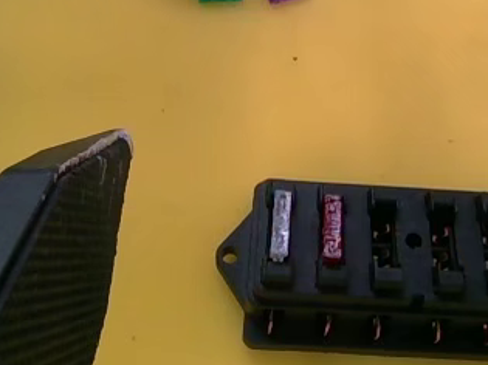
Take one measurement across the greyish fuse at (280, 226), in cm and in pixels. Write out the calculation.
Real size ≈ 2.3 cm
Edge pixels: (278, 262), (283, 191)
Size in the image = √((283 − 278)² + (262 − 191)²) = 71 px
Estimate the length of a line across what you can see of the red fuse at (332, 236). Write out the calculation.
Real size ≈ 2.2 cm
Edge pixels: (332, 195), (332, 265)
Size in the image = 265 − 195 = 70 px
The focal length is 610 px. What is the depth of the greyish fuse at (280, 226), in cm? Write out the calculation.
Depth = focal length × real size ÷ size in the image = 610 × 2.3 ÷ 71 = 19.8 cm
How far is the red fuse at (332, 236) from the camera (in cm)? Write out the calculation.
Depth = focal length × real size ÷ size in the image = 610 × 2.2 ÷ 70 = 19.2 cm
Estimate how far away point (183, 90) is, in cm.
25.0
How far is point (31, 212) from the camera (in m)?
0.068
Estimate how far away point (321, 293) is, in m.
0.178
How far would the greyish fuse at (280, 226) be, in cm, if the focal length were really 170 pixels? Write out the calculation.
Depth = focal length × real size ÷ size in the image = 170 × 2.3 ÷ 71 = 5.5 cm
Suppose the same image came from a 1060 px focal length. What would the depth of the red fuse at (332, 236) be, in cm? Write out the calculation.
Depth = focal length × real size ÷ size in the image = 1060 × 2.2 ÷ 70 = 33.3 cm
